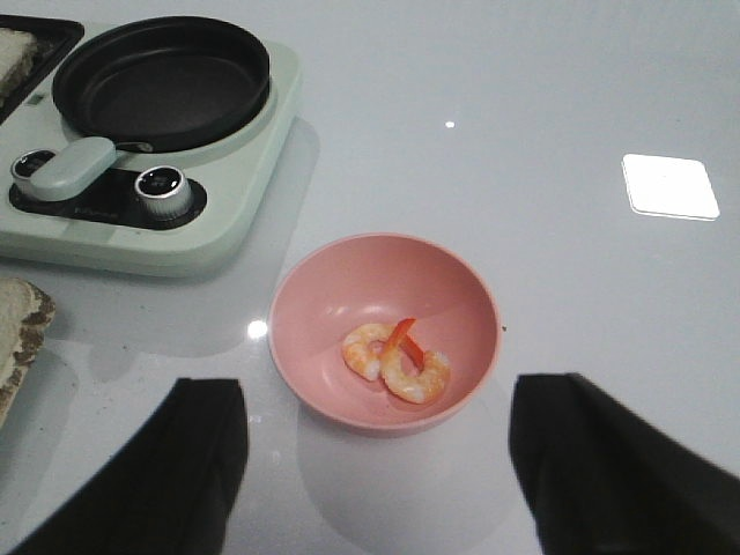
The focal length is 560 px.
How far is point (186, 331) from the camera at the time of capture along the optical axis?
0.389 metres

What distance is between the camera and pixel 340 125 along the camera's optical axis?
1.745 feet

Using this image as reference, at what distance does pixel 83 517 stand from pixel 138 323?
0.344 m

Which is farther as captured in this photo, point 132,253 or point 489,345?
point 132,253

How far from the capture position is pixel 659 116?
544mm

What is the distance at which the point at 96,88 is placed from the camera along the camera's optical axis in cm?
47.1

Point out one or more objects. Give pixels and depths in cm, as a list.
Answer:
- pink bowl (383, 328): 37.5 cm

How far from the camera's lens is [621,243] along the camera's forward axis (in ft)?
1.443

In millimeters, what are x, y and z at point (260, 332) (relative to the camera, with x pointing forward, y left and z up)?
(389, 78, -46)

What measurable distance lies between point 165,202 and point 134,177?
5.0 centimetres

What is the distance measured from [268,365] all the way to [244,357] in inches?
0.71

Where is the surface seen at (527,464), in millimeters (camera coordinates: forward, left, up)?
(99, -27, -34)

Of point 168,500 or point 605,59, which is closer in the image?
point 168,500

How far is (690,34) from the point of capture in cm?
64.4

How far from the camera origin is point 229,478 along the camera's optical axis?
0.095 m

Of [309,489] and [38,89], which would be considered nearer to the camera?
[309,489]

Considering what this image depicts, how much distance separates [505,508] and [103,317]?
289 millimetres

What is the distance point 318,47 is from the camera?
0.616m
